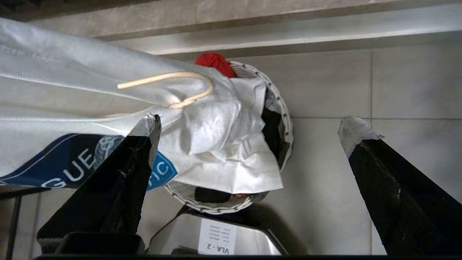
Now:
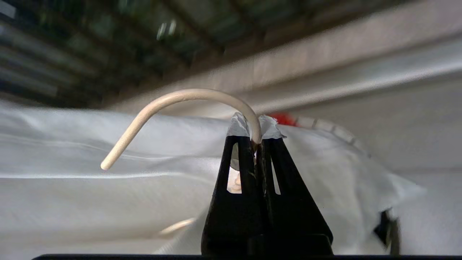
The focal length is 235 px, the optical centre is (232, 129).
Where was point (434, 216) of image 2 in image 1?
[323, 150]
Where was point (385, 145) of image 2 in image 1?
[301, 95]
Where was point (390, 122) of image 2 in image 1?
[309, 77]
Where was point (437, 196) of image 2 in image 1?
[328, 137]
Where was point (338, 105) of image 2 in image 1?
[271, 56]
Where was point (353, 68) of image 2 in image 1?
[286, 22]
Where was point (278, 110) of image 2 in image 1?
[219, 53]
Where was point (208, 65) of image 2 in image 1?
out of view
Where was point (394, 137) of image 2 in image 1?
[309, 89]
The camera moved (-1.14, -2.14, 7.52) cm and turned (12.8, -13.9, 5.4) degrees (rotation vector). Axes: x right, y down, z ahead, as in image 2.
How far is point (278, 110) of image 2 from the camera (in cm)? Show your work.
Match in image 1: (219, 53)
Lens distortion: small
Without the rotation = (219, 53) rotated by (-12.8, 13.9, -5.4) degrees = (271, 106)
Parallax in x = 271 - 278 = -7 px, too small to triangulate
Depth by eye ≈ 81.6 cm
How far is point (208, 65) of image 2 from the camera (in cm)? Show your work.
Match in image 1: out of view, so can't triangulate
Depth by eye ≈ 76.4 cm
